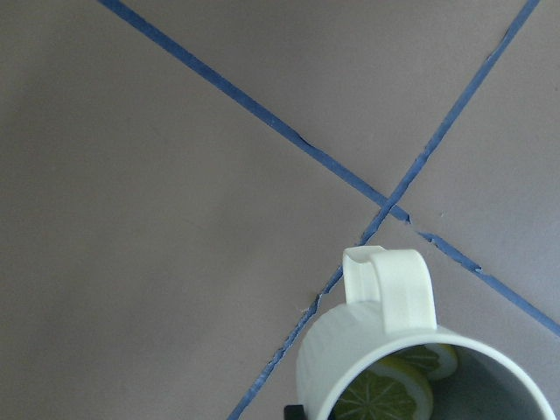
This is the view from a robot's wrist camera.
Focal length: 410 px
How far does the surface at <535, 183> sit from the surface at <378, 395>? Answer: 344 millimeters
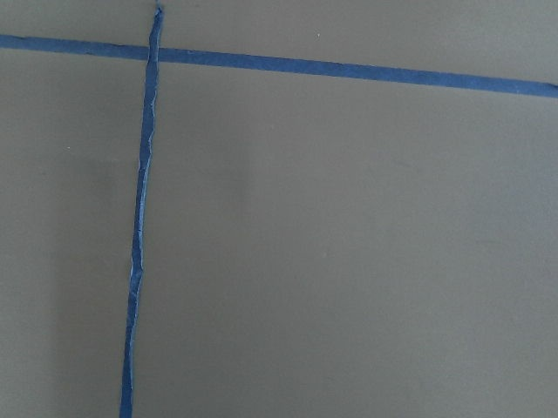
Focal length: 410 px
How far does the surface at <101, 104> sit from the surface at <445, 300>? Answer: 297 millimeters
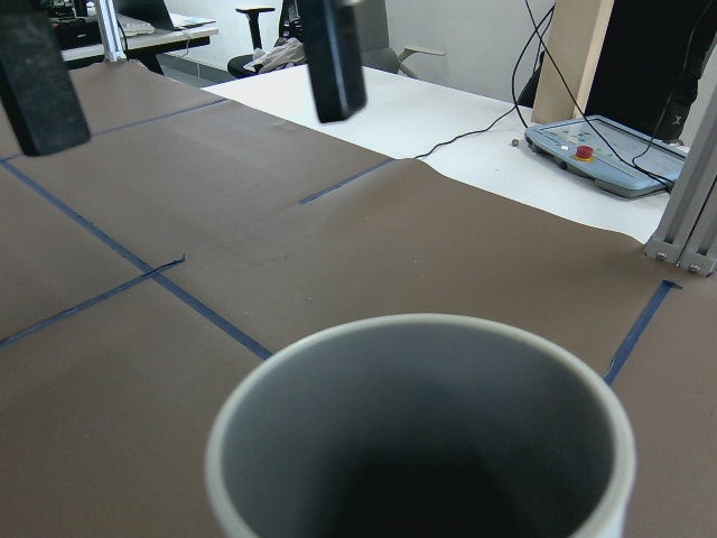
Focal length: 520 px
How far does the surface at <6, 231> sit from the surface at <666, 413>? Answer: 680 millimeters
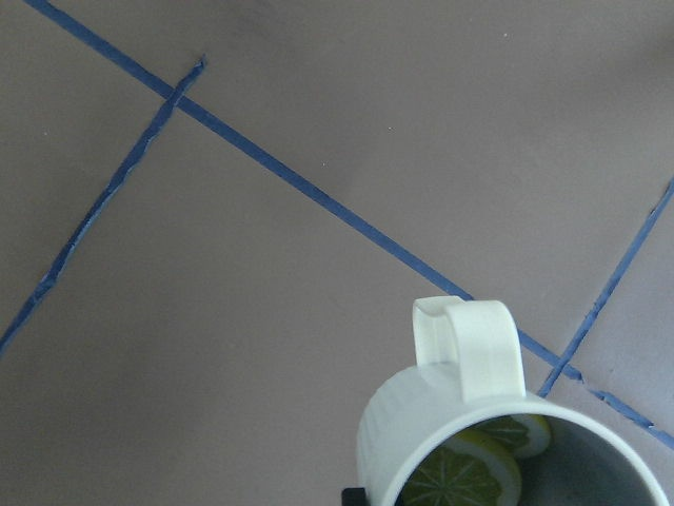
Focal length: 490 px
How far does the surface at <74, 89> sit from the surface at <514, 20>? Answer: 350 millimeters
